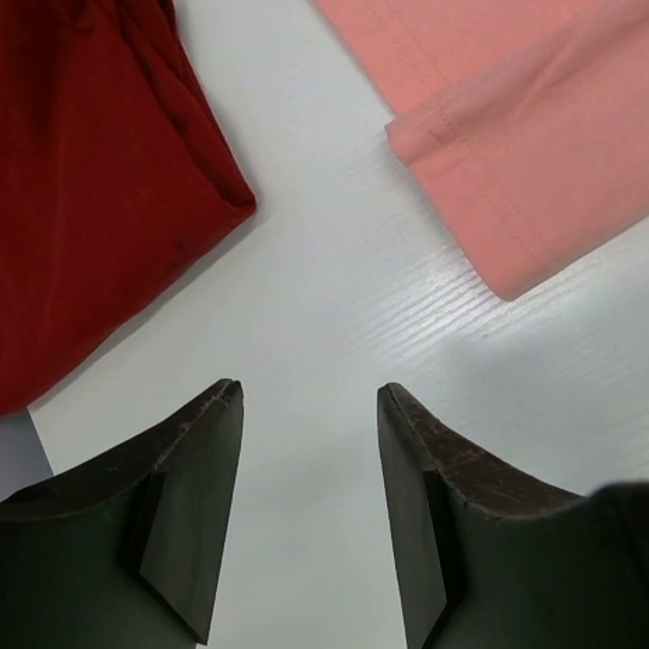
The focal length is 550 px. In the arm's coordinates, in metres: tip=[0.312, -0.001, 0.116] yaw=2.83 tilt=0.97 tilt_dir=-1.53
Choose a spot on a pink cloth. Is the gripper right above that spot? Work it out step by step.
Pink cloth: pixel (561, 111)
Where the gripper would land: (420, 364)
Gap right in the picture ≈ 0.059 m
Gap up in the picture ≈ 0.097 m
Picture right, in the arm's axes = (cos(yaw), sin(yaw)) = (cos(2.83), sin(2.83)) = (-0.952, 0.307)
Picture up, in the arm's axes = (-sin(yaw), cos(yaw)) = (-0.307, -0.952)
Move = gap right * picture right + gap up * picture up = 0.059 * (-0.952, 0.307) + 0.097 * (-0.307, -0.952) = (-0.086, -0.074) m
Target = tip + move = (0.312, -0.001) + (-0.086, -0.074) = (0.226, -0.075) m
Length of the move = sqrt((-0.086)^2 + (-0.074)^2) = 0.113 m
Lined up (within 0.02 m)? 0.113 >= 0.02, so no
